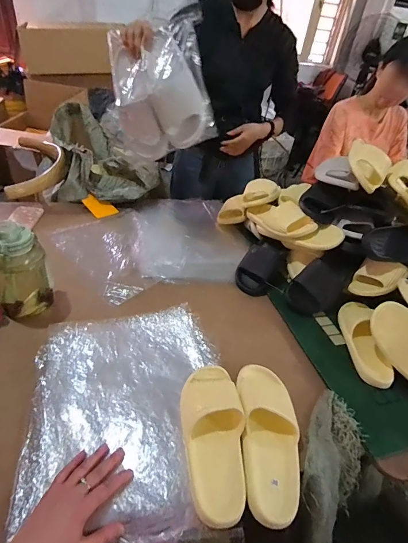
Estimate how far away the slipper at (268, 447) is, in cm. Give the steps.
Opposite edges: (264, 366), (279, 530)
Actual size parallel to the image plane: about 29.5 cm
Size in the image = sqrt((279 - 264)^2 + (530 - 366)^2) = 165 px
Focal length: about 320 px
Depth = focal length * actual size / size in the image = 320 * 29.5 / 165 = 57.2 cm
